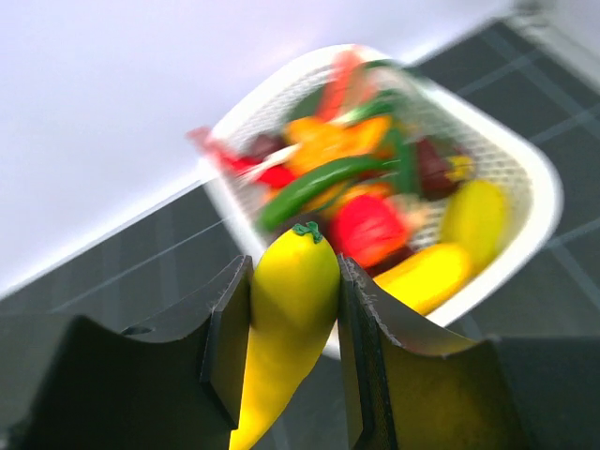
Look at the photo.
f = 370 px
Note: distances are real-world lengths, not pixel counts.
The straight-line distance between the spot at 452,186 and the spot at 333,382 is 22.1 cm.
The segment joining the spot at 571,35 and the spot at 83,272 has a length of 75.6 cm.
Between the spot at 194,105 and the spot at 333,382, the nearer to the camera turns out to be the spot at 333,382.
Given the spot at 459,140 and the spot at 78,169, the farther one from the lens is the spot at 78,169.
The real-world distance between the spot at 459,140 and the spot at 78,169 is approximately 48.6 cm.
